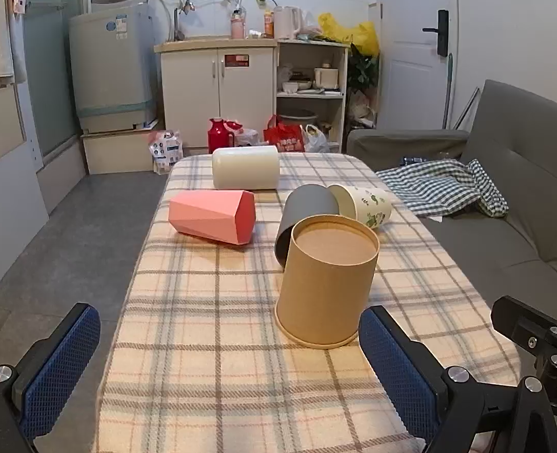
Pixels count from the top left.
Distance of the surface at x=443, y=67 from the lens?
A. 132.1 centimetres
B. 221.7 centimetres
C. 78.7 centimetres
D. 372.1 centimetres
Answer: A
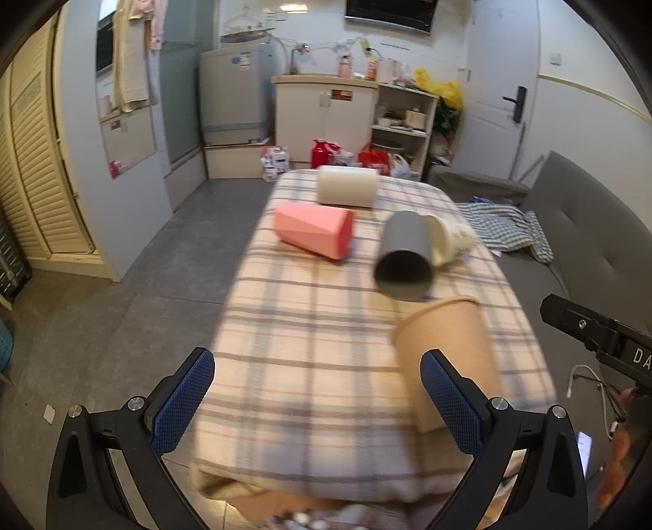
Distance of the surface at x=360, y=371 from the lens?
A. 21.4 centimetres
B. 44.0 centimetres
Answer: A
